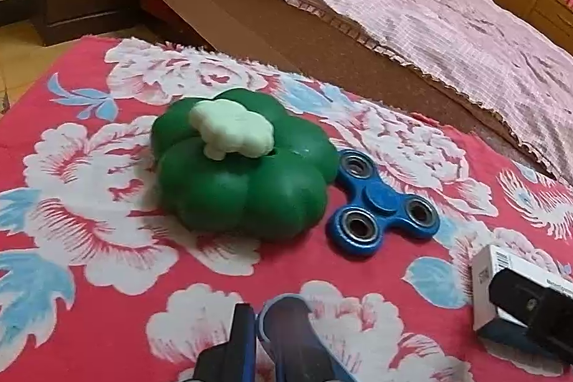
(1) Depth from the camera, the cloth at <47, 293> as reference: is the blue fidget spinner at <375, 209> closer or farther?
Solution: Farther.
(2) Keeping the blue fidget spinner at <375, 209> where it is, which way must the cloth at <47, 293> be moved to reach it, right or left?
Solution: Right.
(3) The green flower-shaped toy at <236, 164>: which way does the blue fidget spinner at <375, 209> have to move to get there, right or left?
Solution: Left.
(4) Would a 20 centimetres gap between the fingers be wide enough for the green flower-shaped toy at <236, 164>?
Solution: Yes.
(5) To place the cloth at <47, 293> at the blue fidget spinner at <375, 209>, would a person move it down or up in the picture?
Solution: Up.
